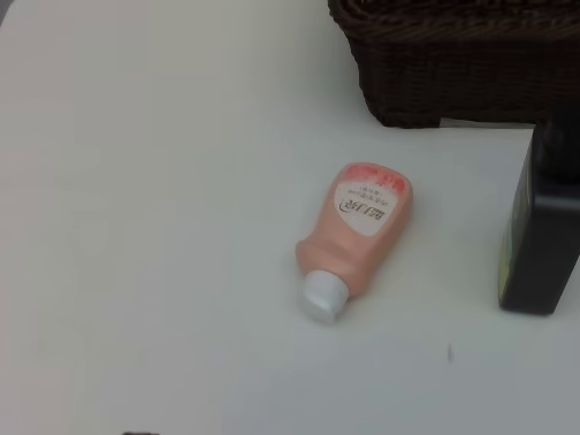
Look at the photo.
Q: Please compute the straight-line distance between the pump bottle at (550, 226) and the pink tube at (355, 235). (in cm) No need to be exact. Spell it out.
A: twelve centimetres
Q: Estimate the camera's range to the pump bottle at (550, 226). (in cm) No need to be exact. Spell it out.
A: thirty-six centimetres
Q: Please work out how wide the pink tube at (355, 235) is. (in cm) No need to be exact. Spell it out.
A: five centimetres
Q: How far into the scene is the pink tube at (355, 235), counting from the camera? (in cm) No need to be exact. Spell it out.
A: forty-three centimetres
